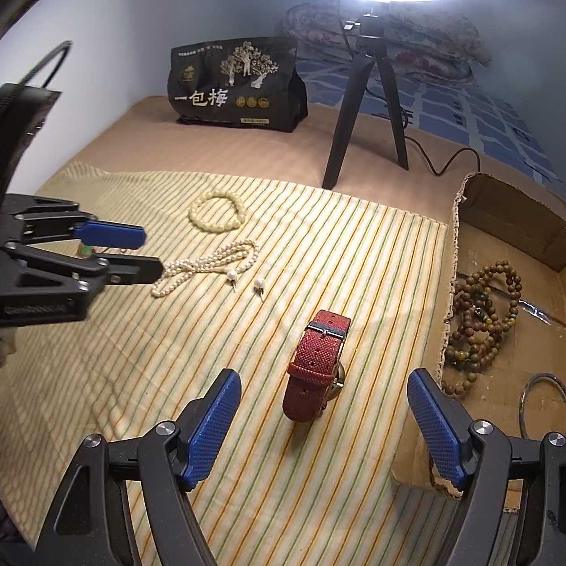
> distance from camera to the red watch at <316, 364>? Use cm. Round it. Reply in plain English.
The z-distance from the camera to the red watch at <316, 364> is 12 cm.
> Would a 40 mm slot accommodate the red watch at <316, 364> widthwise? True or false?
True.
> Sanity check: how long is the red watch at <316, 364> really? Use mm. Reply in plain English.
The span of the red watch at <316, 364> along its longest direction is 58 mm.
